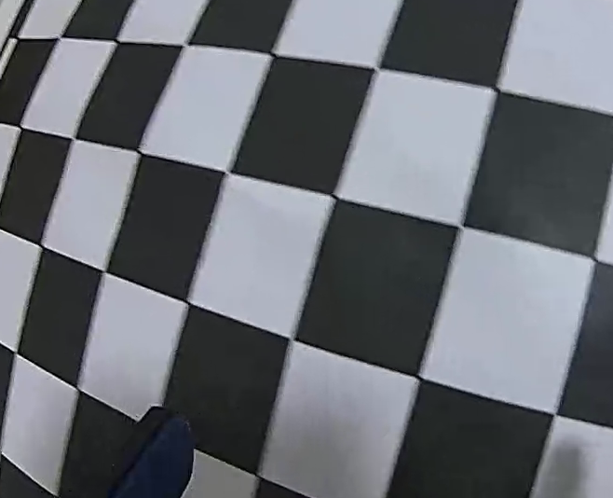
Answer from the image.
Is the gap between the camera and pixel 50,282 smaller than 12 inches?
yes

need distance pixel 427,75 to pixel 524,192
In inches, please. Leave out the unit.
1.8

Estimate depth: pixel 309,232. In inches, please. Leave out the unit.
6.6

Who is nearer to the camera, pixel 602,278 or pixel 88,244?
pixel 602,278

